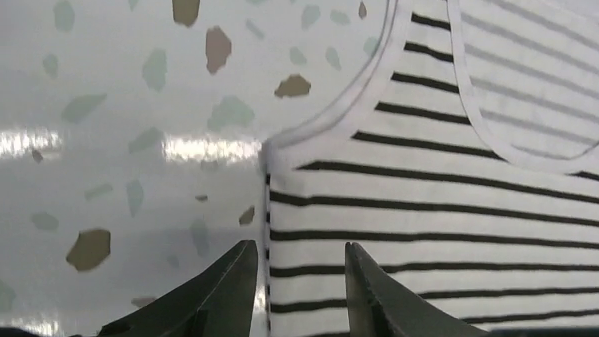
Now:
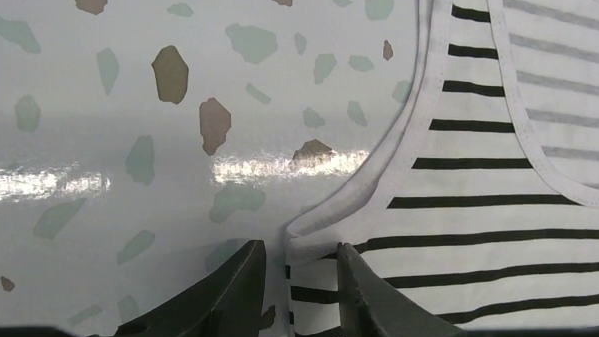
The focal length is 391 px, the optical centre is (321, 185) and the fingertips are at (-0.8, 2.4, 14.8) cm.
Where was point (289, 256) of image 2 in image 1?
[270, 166]
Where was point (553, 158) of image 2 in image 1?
[488, 120]
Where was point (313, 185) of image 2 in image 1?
[293, 111]
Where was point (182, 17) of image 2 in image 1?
out of view
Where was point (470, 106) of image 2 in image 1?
[425, 66]
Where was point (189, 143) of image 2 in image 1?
[196, 61]
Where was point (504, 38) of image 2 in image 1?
[457, 15]
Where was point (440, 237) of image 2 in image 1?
[392, 170]
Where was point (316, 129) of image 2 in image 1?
[299, 66]
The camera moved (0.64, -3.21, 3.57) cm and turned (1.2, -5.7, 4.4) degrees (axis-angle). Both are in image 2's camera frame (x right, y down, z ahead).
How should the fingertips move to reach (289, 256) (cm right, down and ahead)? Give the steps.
Same point in image 1: (270, 166)
Lens distortion: small
Corrected for the turn = (270, 166) rotated by (-1.2, 5.7, -4.4) degrees = (308, 177)
Parallax in y = 177 - 256 = -79 px
Pixels from centre = 177 - 185 = -8 px
Depth = (focal length × move down - pixels from centre × move ahead) / parallax = (391 × (-3.21) - (-8) × 3.57) / (-79) = (-1255.11 - (-28.56)) / (-79) = -1226.55 / (-79) = 15.5 cm
Right of the camera = (x - centre x) × depth / focal length = (289 - 321) × 15.5 / 391 = -1.3 cm
Down from the camera = (y - centre y) × depth / focal length = (256 - 185) × 15.5 / 391 = 2.8 cm
Offset = (right, down, depth) - fingertips = (-1.3, 2.8, 15.5) - (-0.8, 2.4, 14.8) = (-0.5, 0.4, 0.7) cm
Is that point where the fingertips would close? yes
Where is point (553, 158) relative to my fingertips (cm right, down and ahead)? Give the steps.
Same point in image 1: (488, 120)
Lens distortion: small
Corrected for the turn = (488, 120) rotated by (-1.2, 5.7, -4.4) degrees = (530, 111)
Parallax in y = 111 - 158 = -47 px
Pixels from centre = 111 - 185 = -74 px
Depth = (focal length × move down - pixels from centre × move ahead) / parallax = (391 × (-3.21) - (-74) × 3.57) / (-47) = (-1255.11 - (-264.18)) / (-47) = -990.93 / (-47) = 21.1 cm
Right of the camera = (x - centre x) × depth / focal length = (553 - 321) × 21.1 / 391 = 12.5 cm
Down from the camera = (y - centre y) × depth / focal length = (158 - 185) × 21.1 / 391 = -1.5 cm
Offset = (right, down, depth) - fingertips = (12.5, -1.5, 21.1) - (-0.8, 2.4, 14.8) = (13.3, -3.9, 6.3) cm
Is that point where the fingertips would close? no
